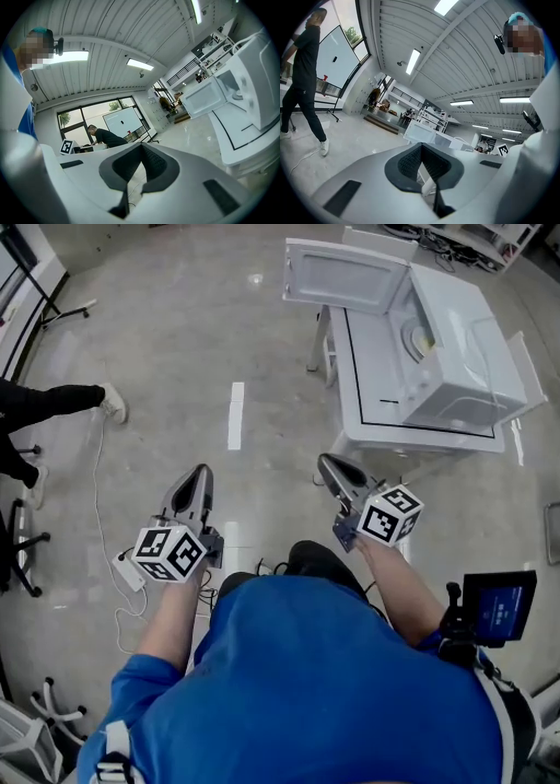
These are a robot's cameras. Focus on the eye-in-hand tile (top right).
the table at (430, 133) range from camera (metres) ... 0.82
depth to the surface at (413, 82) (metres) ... 3.53
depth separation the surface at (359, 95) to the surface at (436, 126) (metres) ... 2.04
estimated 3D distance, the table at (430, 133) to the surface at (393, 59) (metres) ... 3.19
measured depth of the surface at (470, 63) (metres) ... 1.21
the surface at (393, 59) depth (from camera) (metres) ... 2.32
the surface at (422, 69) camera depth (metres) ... 2.29
